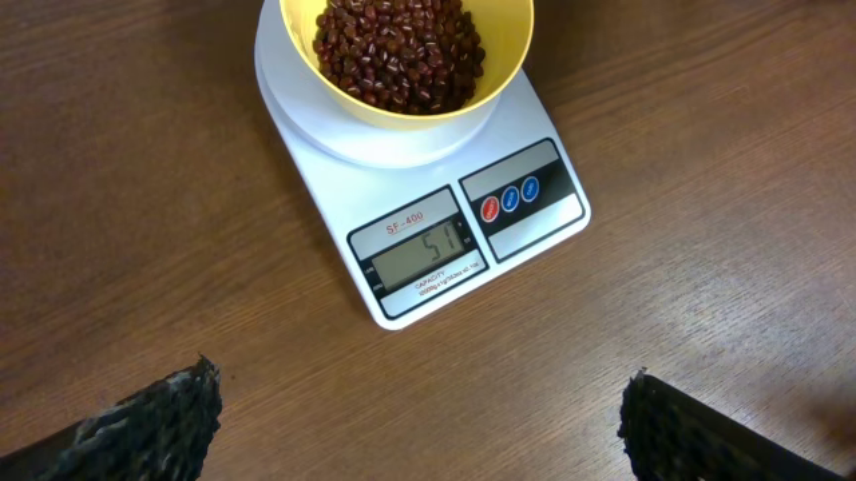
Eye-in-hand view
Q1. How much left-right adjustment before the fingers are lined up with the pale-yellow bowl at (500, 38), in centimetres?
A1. Right by 3.9 centimetres.

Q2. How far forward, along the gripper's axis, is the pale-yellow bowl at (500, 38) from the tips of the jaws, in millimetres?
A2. Roughly 188 millimetres.

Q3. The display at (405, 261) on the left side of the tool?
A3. Yes.

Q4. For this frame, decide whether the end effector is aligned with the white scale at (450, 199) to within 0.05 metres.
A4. Yes.

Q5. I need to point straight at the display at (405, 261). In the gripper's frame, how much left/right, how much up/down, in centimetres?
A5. Left by 1.3 centimetres, down by 4.8 centimetres.

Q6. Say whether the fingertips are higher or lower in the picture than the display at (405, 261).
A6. Lower.

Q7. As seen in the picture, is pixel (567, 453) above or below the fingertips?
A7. Below.

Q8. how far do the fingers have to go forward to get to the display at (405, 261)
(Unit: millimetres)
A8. Roughly 148 millimetres.

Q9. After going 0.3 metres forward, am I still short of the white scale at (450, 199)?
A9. No.

